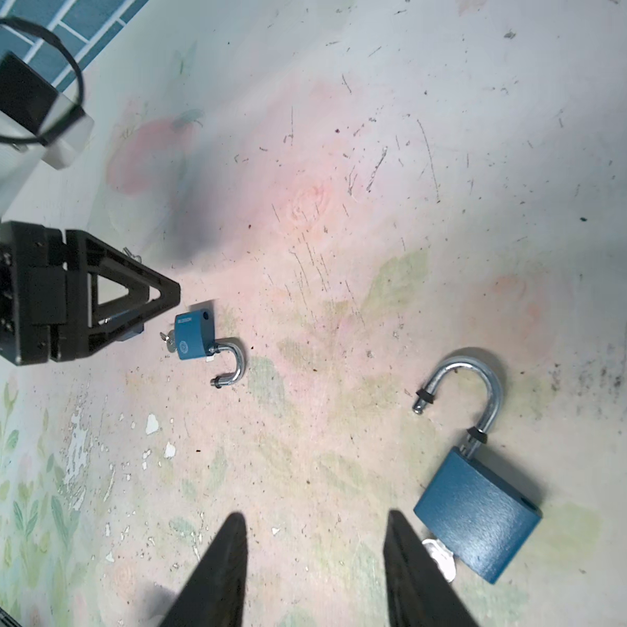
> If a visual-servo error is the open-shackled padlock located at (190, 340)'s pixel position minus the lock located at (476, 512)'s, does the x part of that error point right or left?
left
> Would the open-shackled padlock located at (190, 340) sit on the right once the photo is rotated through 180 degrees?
yes
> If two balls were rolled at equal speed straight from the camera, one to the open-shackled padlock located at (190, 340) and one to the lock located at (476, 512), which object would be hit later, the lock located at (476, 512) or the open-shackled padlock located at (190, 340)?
the open-shackled padlock
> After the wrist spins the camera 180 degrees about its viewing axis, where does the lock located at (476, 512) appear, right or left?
left
